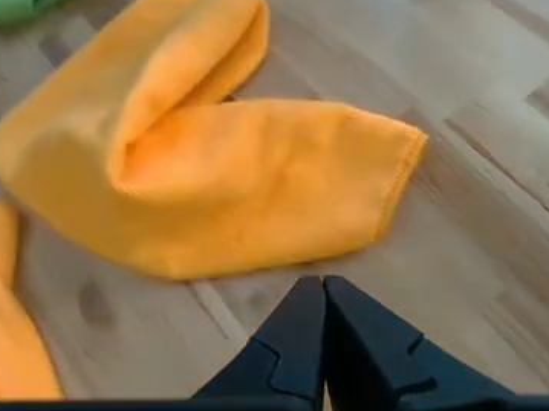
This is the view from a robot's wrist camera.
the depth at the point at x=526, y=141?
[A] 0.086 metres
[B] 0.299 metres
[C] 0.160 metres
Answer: B
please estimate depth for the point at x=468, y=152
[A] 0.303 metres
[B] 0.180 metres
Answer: A
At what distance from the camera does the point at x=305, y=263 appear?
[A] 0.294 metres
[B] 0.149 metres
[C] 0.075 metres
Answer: A
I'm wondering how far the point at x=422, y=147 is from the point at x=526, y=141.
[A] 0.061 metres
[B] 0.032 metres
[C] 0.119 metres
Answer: A
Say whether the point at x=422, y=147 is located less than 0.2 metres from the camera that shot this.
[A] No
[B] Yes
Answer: A
